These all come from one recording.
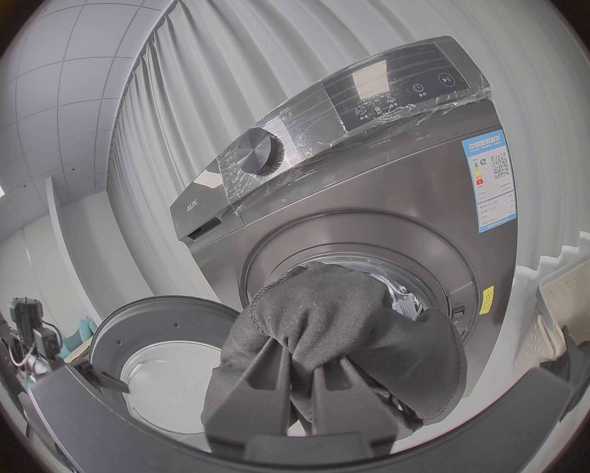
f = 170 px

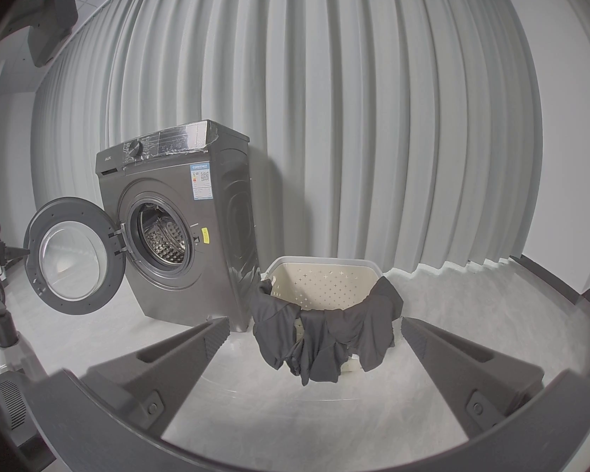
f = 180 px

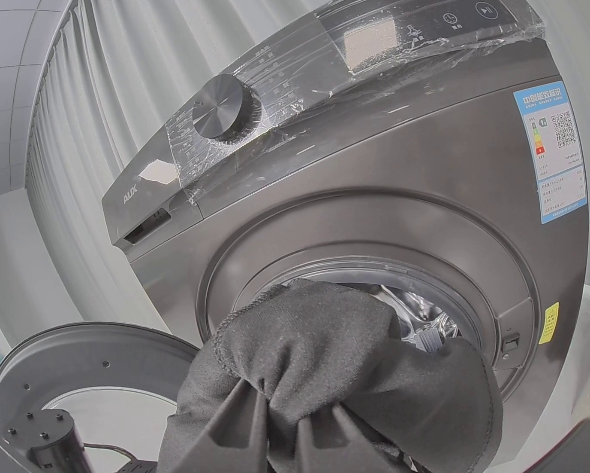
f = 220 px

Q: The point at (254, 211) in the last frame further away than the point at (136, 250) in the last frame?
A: No
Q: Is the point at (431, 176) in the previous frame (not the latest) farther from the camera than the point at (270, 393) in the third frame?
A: Yes
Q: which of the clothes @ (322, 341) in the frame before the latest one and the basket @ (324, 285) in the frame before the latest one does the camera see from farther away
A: The basket
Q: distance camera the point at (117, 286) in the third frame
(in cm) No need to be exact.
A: 144 centimetres
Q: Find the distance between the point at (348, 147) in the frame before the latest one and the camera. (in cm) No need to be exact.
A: 90 centimetres
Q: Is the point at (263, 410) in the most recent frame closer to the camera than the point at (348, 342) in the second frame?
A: Yes
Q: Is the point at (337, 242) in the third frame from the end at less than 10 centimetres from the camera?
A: No
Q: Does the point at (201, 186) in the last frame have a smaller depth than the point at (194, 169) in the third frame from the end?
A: Yes
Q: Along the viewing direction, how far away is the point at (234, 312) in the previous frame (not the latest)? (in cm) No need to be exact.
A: 72 centimetres
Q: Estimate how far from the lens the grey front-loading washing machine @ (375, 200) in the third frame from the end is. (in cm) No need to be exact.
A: 18 centimetres
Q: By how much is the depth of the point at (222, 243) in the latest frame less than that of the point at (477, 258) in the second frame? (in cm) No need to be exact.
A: 76 centimetres
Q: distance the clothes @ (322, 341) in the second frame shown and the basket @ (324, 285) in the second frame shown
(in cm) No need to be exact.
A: 28 centimetres
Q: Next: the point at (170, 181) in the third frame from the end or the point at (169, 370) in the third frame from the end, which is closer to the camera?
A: The point at (169, 370) in the third frame from the end
